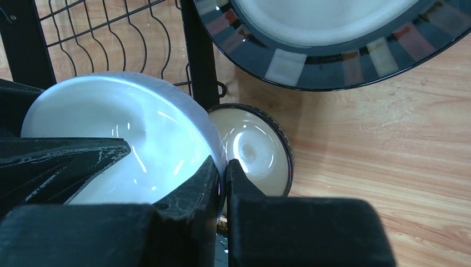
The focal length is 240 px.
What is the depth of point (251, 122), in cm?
21.6
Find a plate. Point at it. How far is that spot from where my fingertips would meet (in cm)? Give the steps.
Where the fingertips would meet: at (223, 161), depth ~ 14.9 cm
Plate: at (314, 44), depth ~ 18.0 cm
Ahead = object depth - fingertip depth = 18.0 - 14.9 = 3.1 cm
Right of the fingertips ~ 6.8 cm
Down from the fingertips ~ -8.4 cm
Total distance = sqrt(ahead**2 + right**2 + down**2) = sqrt(3.1**2 + 6.8**2 + (-8.4)**2) = 11.2 cm
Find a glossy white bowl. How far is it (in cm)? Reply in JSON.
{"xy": [123, 105], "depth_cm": 14.9}
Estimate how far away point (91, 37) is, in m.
0.317
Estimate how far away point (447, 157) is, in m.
0.198
